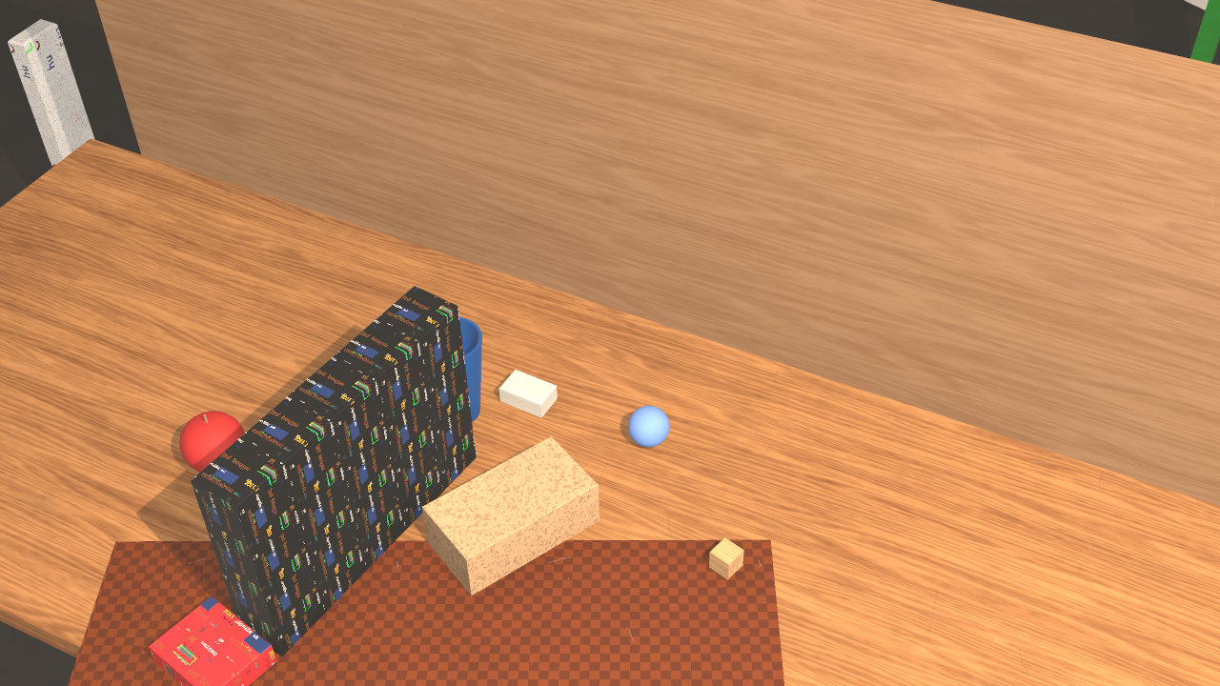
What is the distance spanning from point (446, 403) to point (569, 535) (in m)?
0.175

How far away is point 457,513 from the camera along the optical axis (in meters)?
1.315

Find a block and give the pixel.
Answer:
[726,558]

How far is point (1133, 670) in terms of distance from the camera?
1.246m

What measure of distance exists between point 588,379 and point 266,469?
1.496 feet

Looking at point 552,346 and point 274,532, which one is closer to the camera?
point 274,532

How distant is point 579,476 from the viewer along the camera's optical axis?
134.6cm

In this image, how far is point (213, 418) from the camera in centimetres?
140.4

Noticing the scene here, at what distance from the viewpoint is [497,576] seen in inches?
52.04

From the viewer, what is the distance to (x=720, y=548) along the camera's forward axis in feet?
4.338

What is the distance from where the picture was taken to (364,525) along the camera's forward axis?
1.302m

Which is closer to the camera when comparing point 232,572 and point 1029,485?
point 232,572

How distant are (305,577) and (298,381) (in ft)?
1.078

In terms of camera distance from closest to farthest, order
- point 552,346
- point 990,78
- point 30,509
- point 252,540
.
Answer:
point 252,540, point 990,78, point 30,509, point 552,346

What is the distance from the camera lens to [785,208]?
150.3 cm

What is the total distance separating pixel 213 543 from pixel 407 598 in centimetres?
20.1

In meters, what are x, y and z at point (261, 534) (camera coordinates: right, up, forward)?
(-0.290, -0.159, 1.166)

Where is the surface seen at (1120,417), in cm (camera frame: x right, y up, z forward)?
(53.8, -7.9, 147.6)
